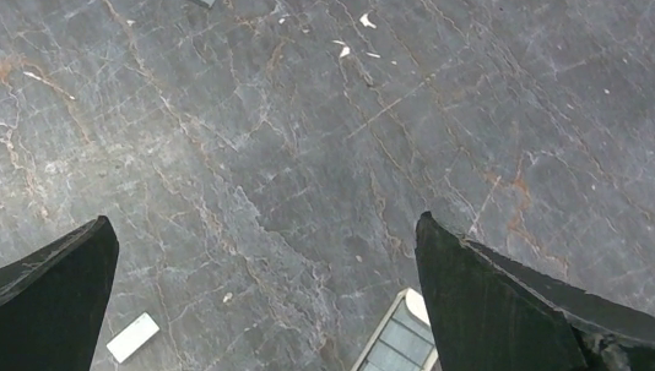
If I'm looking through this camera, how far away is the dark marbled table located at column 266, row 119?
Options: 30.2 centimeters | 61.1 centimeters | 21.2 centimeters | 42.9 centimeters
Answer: 30.2 centimeters
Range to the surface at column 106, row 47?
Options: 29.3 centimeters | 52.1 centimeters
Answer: 29.3 centimeters
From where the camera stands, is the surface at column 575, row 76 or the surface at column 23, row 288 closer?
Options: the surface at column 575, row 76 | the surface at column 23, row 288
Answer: the surface at column 23, row 288
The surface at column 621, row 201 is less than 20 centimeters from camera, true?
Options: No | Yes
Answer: No
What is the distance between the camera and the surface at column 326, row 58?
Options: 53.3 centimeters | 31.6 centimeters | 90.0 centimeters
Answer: 31.6 centimeters
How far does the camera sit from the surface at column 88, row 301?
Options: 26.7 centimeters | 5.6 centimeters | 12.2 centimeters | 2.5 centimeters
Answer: 12.2 centimeters
